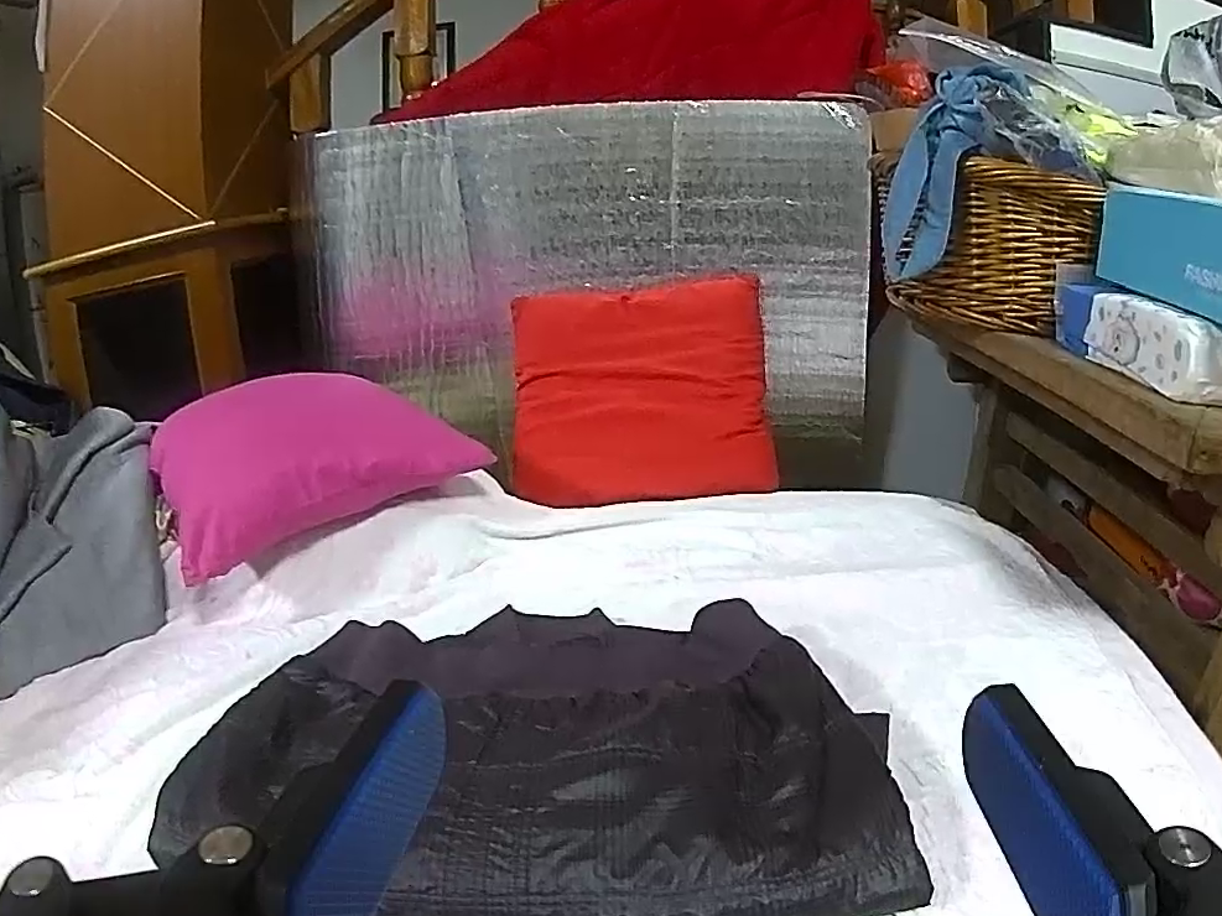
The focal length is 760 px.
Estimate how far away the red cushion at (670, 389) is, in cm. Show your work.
True size ≈ 37.4 cm
Endpoints: (517, 403), (765, 382)
Size in the image = sqrt((765 - 517)^2 + (403 - 382)^2) = 249 px
Distance from the camera = focal length * true size / size in the image = 760 * 37.4 / 249 = 114.2 cm
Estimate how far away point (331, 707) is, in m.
0.526
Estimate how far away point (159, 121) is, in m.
0.849
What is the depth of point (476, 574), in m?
0.815
